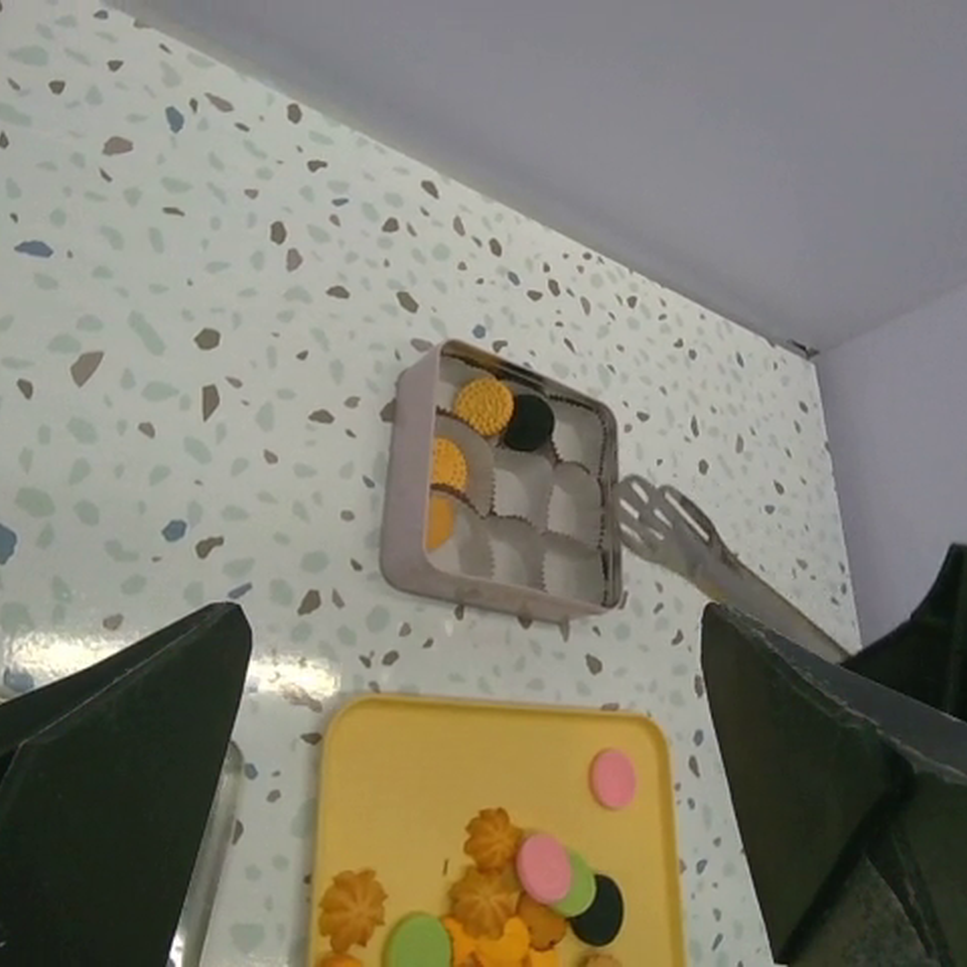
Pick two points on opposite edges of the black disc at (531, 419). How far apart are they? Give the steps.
Actual size ≈ 4.4 cm
Edge pixels: (522, 450), (539, 398)
Apparent size = √((539 - 522)² + (450 - 398)²) = 55 px
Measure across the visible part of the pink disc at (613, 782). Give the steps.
Actual size ≈ 4.3 cm
Edge pixels: (613, 750), (613, 808)
Apparent size = 808 - 750 = 58 px
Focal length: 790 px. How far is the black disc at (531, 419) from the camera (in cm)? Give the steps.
Distance = focal length · actual size / apparent size = 790 · 4.4 / 55 = 63.2 cm
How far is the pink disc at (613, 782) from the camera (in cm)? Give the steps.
Distance = focal length · actual size / apparent size = 790 · 4.3 / 58 = 58.6 cm
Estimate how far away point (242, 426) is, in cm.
51.9
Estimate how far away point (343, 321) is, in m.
0.59
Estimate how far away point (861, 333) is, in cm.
103.2
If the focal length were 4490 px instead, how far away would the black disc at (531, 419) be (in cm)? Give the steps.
Distance = focal length · actual size / apparent size = 4490 · 4.4 / 55 = 359.2 cm
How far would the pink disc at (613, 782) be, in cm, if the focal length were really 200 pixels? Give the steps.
Distance = focal length · actual size / apparent size = 200 · 4.3 / 58 = 14.8 cm
